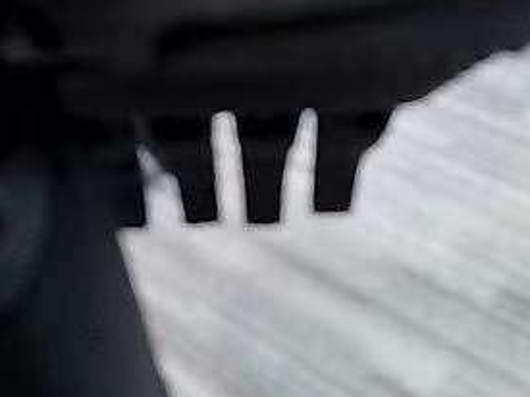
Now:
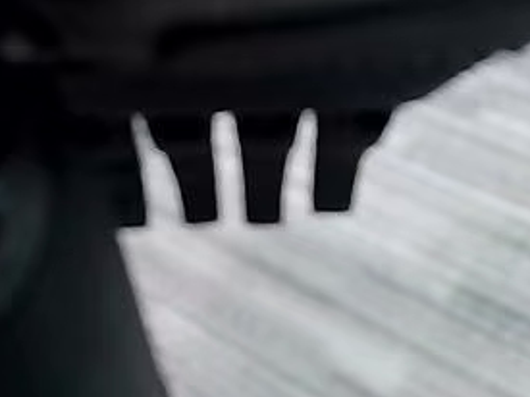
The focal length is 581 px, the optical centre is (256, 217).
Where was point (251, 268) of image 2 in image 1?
[288, 267]
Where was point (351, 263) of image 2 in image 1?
[391, 263]
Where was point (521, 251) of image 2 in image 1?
out of view
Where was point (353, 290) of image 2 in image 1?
[393, 290]
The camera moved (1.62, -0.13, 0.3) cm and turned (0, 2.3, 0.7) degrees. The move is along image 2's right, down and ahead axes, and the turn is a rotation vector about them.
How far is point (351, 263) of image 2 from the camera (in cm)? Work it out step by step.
In image 1: (391, 263)
Lens distortion: small
With the camera's turn undone = (391, 263) rotated by (0, -2.3, -0.7) degrees = (367, 261)
Parallax in x = 367 - 351 = 16 px
Pixels from centre = 367 - 256 = 111 px
Depth = (focal length * move right - pixels from centre * move ahead) / parallax = (581 * 1.62 - 111 * 0.3) / 16 = (941.22 - 33.3) / 16 = 907.92 / 16 = 56.7 cm
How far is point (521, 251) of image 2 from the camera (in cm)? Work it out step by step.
In image 1: out of view, so can't triangulate
Depth ≈ 55.0 cm
